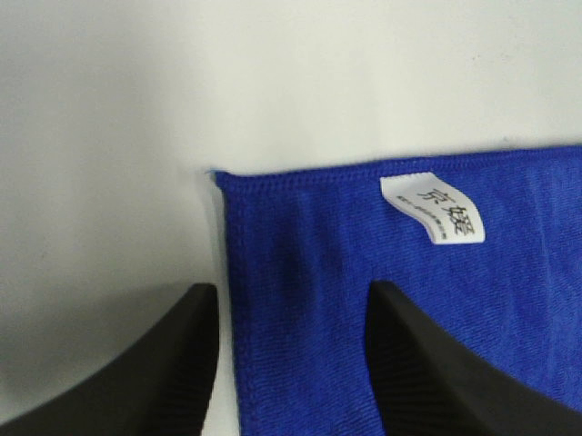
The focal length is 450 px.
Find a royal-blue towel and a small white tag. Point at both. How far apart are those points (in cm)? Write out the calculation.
Royal-blue towel: pixel (314, 233), depth ≈ 14.4 cm
Small white tag: pixel (439, 206), depth ≈ 14.5 cm
Difference in the image plane ≈ 4.1 cm
Depth difference = 14.5 - 14.4 = 0.1 cm
Total distance = √(difference in the image plane² + depth difference²) = √(4.1² + 0.1²) = 4.1 cm
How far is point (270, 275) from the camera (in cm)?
13.6
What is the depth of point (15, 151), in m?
0.106
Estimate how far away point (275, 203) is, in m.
0.137
